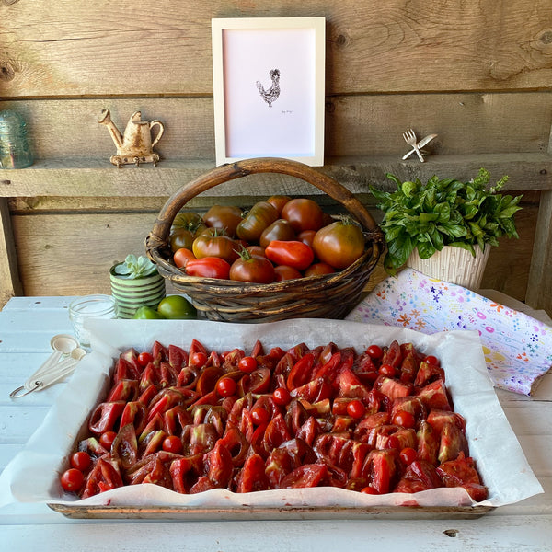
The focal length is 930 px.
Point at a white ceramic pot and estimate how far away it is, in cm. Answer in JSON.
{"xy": [453, 266], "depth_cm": 138.2}
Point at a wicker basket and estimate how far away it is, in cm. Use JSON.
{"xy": [280, 292], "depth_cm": 130.2}
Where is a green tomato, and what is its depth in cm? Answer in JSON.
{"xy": [177, 307], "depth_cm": 142.3}
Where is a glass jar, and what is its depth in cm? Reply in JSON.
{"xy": [90, 312], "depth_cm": 142.2}
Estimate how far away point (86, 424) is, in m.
1.179
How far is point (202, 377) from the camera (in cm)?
125.2
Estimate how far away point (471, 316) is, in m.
1.373
